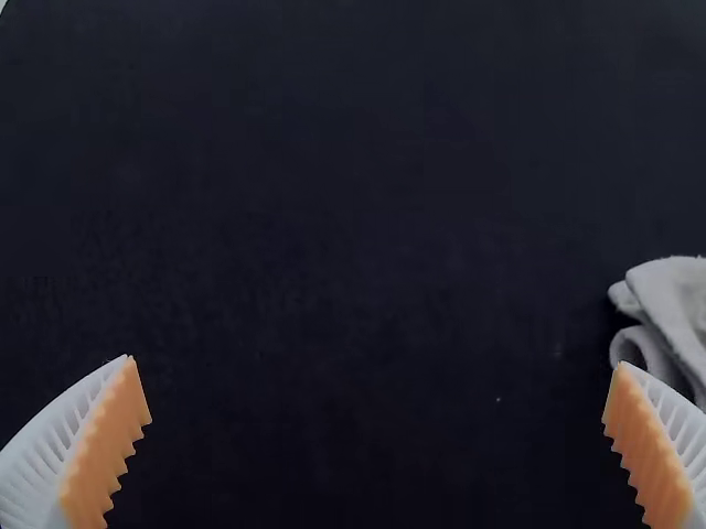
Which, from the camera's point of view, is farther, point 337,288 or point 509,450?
point 337,288

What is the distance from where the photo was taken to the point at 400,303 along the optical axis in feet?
0.773

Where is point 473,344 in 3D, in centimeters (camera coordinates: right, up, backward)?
(3.6, -2.6, -23.1)

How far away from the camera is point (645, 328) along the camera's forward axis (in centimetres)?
24.7

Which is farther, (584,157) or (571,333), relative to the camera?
(584,157)

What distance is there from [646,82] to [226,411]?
0.371 metres

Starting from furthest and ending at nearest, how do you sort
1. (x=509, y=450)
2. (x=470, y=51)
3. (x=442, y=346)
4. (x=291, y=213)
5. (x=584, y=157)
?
(x=470, y=51) → (x=584, y=157) → (x=291, y=213) → (x=442, y=346) → (x=509, y=450)

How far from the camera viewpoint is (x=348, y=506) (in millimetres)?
185

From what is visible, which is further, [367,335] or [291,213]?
[291,213]

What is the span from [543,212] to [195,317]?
167 mm

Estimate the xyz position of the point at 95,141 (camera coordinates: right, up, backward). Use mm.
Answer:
(-135, 63, -252)

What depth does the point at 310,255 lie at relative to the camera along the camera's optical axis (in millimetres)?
240

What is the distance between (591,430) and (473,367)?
0.055 metres

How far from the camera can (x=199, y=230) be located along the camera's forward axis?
23.6cm

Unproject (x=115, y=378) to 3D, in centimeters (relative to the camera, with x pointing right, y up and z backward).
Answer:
(-5.5, -2.2, -11.5)

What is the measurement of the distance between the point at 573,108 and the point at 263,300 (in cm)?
22.8

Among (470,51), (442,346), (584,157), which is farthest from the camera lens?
(470,51)

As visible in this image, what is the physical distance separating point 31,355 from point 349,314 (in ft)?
0.410

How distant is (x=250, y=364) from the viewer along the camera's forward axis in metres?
0.208

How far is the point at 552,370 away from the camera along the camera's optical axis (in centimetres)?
23.1

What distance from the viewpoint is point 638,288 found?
0.252 meters

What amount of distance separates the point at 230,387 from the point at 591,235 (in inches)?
7.20

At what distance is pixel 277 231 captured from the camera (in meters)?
0.243
